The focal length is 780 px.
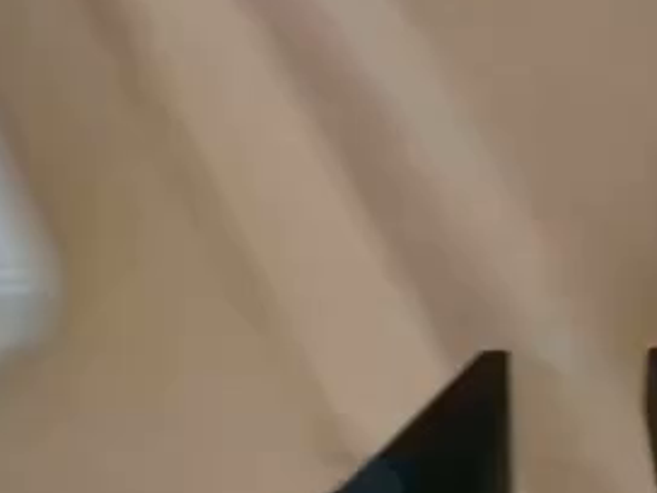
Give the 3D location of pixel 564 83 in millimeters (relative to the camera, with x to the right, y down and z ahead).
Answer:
(73, -51, 235)

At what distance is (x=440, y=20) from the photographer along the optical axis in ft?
0.821

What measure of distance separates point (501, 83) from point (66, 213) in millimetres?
157

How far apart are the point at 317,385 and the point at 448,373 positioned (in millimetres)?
43

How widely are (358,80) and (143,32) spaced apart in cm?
8.0

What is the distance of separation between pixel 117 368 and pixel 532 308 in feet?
0.466

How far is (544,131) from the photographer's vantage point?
0.775 ft

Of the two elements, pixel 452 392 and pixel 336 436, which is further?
pixel 336 436

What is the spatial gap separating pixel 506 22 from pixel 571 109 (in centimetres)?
3.5

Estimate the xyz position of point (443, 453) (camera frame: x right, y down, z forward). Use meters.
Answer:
(0.011, 0.020, 0.074)

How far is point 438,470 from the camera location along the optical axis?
7.0 centimetres

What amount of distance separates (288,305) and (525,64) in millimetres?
109

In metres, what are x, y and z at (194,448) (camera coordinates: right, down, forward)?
(-0.042, 0.066, 0.273)

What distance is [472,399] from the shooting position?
3.42 inches

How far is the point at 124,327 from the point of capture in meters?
0.284

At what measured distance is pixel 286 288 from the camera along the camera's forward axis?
10.40 inches

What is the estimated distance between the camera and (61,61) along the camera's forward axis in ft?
0.982

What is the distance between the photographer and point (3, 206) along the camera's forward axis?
0.979ft

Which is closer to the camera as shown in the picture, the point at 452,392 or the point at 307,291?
the point at 452,392

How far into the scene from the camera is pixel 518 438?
23.5cm
